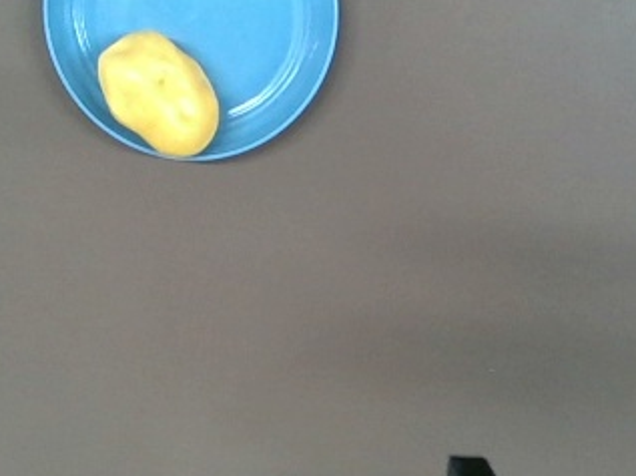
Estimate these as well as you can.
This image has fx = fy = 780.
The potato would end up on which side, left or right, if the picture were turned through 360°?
left

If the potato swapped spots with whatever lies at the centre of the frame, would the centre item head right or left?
left

